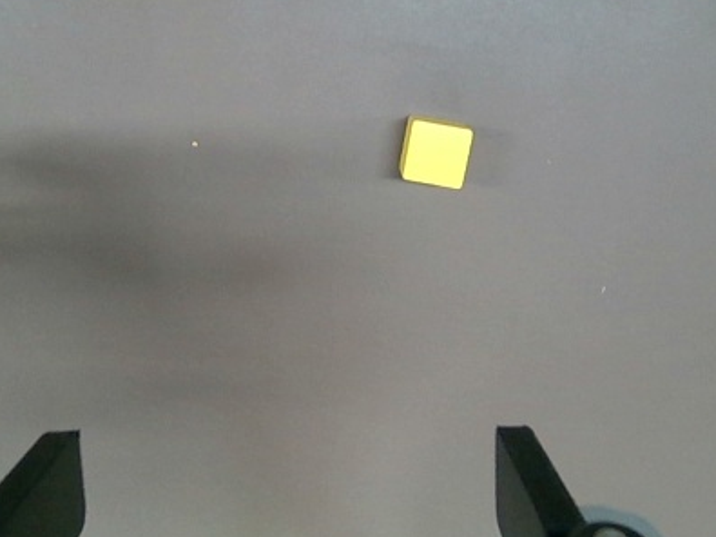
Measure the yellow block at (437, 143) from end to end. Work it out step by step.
Real span ~ 5.3 cm
Edges: (430, 184), (442, 120)
Apparent span = sqrt((442 - 430)**2 + (184 - 120)**2) = 65 px
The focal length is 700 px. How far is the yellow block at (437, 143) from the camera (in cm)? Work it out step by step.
Depth = focal length * real span / apparent span = 700 * 5.3 / 65 = 57.1 cm
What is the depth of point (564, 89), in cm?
60.1
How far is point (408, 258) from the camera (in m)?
0.636
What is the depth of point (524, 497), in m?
0.126
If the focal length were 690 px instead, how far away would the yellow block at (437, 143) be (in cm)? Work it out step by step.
Depth = focal length * real span / apparent span = 690 * 5.3 / 65 = 56.3 cm
